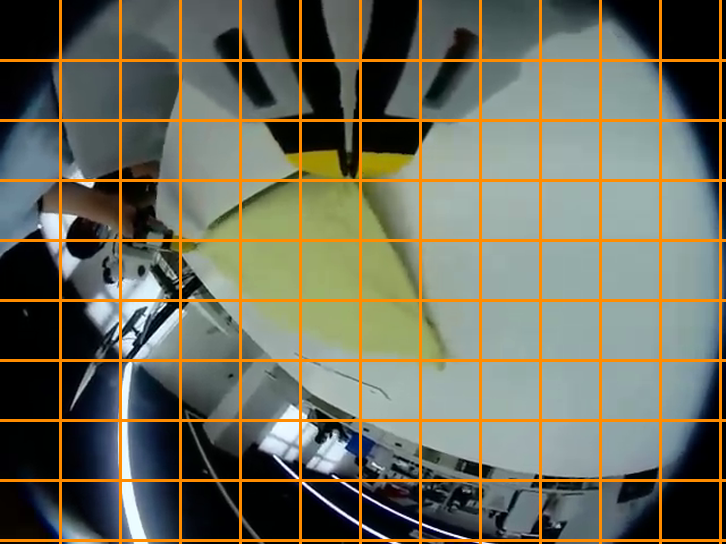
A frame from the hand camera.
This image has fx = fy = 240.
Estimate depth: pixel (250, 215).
I'd estimate 21.7cm.
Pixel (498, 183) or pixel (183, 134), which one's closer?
Pixel (498, 183) is nearer the lens.
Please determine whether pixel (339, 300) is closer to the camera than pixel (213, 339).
yes
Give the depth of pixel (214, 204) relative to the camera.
Pixel (214, 204) sits about 27.5cm away.
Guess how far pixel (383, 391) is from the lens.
About 42.7cm from the camera.
